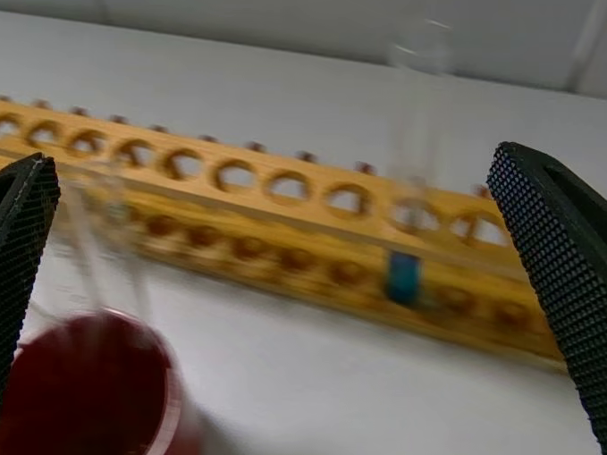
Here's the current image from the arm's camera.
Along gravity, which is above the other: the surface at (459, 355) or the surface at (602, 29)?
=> the surface at (602, 29)
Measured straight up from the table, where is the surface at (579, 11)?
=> 0.068 m
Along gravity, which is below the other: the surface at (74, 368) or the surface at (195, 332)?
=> the surface at (195, 332)
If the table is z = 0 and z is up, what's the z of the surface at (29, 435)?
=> 0.067 m
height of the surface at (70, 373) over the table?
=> 0.070 m
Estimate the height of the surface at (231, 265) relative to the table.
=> 0.016 m
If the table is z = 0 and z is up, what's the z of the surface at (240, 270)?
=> 0.016 m
